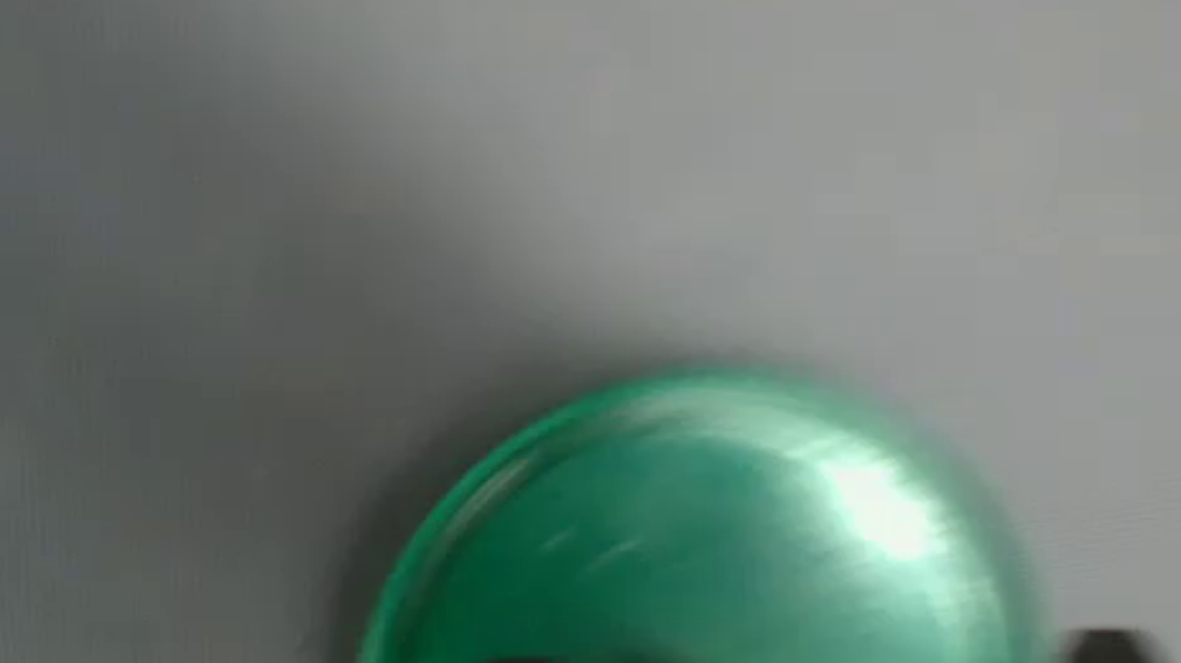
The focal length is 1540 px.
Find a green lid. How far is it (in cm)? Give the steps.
Position in the image: (689, 534)
Opposite edges: (360, 660), (1041, 660)
Span in the image = 1041 - 360 = 681 px
Real span ≈ 9.3 cm
Distance from the camera = focal length × real span / span in the image = 1540 × 9.3 / 681 = 21.0 cm
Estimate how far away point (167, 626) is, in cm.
20.2
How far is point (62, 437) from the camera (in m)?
0.197
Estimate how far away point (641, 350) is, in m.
0.202
